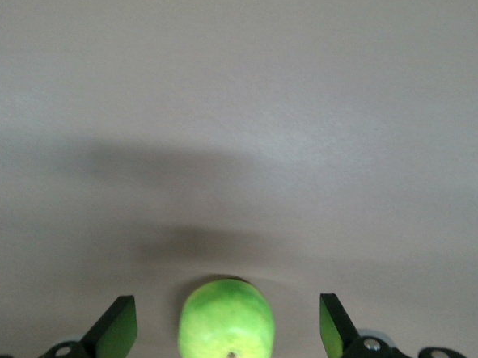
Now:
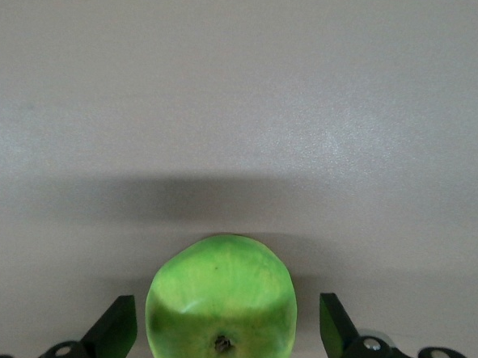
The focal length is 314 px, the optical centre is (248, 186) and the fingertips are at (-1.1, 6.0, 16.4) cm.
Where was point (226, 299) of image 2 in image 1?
[237, 331]
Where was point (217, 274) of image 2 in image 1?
[233, 316]
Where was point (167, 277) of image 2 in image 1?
[200, 315]
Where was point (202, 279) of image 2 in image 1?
[224, 318]
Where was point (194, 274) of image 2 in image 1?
[219, 314]
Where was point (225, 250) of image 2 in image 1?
[237, 299]
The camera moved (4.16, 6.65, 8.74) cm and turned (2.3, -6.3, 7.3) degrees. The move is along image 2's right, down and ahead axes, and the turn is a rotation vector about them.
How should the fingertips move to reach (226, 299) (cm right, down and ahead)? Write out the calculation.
Match in image 1: (237, 331)
Lens distortion: small
With the camera's turn undone = (237, 331) rotated by (-2.3, 6.3, -7.3) degrees = (291, 345)
Disparity in x = 291 - 226 = 65 px
Pixels from centre = 291 - 248 = 43 px
Depth = (focal length × move right - pixels from centre × move ahead) / disparity = (314 × 4.16 - 43 × 8.74) / 65 = (1306.24 - 375.82) / 65 = 930.42 / 65 = 14.3 cm
Right of the camera = (x - centre x) × depth / focal length = (226 - 248) × 14.3 / 314 = -1.0 cm
Down from the camera = (y - centre y) × depth / focal length = (299 - 186) × 14.3 / 314 = 5.1 cm
Offset = (right, down, depth) - fingertips = (-1.0, 5.1, 14.3) - (-1.1, 6.0, 16.4) = (0.1, -0.9, -2.1) cm
Between the fingers? yes
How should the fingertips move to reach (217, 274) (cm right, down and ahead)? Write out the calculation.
Match in image 1: (233, 316)
Lens distortion: small
With the camera's turn undone = (233, 316) rotated by (-2.3, 6.3, -7.3) degrees = (285, 330)
Disparity in x = 285 - 217 = 68 px
Pixels from centre = 285 - 248 = 37 px
Depth = (focal length × move right - pixels from centre × move ahead) / disparity = (314 × 4.16 - 37 × 8.74) / 68 = (1306.24 - 323.38) / 68 = 982.86 / 68 = 14.5 cm
Right of the camera = (x - centre x) × depth / focal length = (217 - 248) × 14.5 / 314 = -1.4 cm
Down from the camera = (y - centre y) × depth / focal length = (274 - 186) × 14.5 / 314 = 4.1 cm
Offset = (right, down, depth) - fingertips = (-1.4, 4.1, 14.5) - (-1.1, 6.0, 16.4) = (-0.3, -1.9, -1.9) cm
Between the fingers? no
